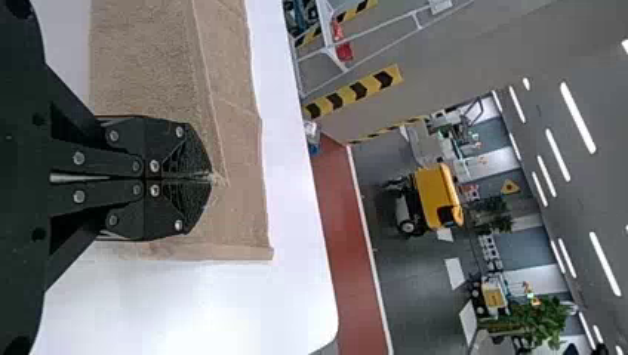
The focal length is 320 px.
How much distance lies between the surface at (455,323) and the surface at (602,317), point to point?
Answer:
About 5.7 meters
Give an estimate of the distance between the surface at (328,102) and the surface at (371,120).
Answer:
About 0.5 meters
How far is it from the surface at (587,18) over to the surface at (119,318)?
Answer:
About 2.6 meters
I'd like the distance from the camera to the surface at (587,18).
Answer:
About 1.9 meters
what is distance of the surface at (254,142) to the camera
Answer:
About 0.4 meters
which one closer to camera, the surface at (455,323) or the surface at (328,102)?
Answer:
The surface at (328,102)
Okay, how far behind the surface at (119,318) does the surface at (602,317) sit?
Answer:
About 7.8 meters
